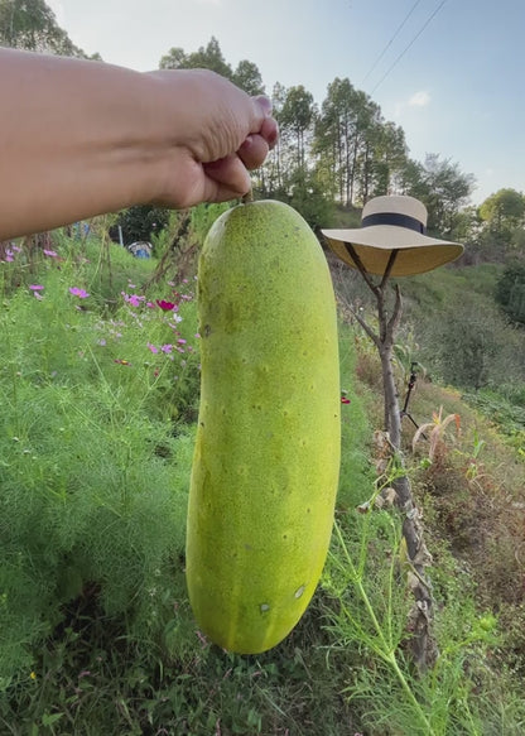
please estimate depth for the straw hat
The straw hat is at a depth of 1.42 m.
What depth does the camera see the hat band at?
From the lens, the hat band is about 1.49 m away.
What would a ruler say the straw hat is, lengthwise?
The overall length of the straw hat works out to 0.34 m.
